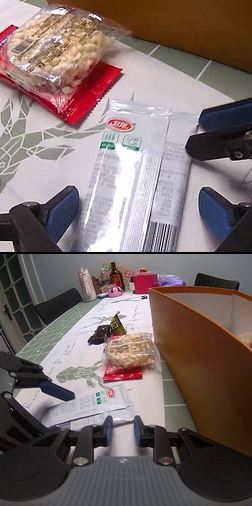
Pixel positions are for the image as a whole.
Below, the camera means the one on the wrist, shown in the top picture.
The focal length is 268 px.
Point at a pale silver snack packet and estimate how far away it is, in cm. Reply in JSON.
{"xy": [133, 180], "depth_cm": 16.1}
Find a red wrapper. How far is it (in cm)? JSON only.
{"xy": [83, 90], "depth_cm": 19.8}
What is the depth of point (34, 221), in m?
0.09
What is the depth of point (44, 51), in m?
0.18
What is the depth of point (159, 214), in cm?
15.0
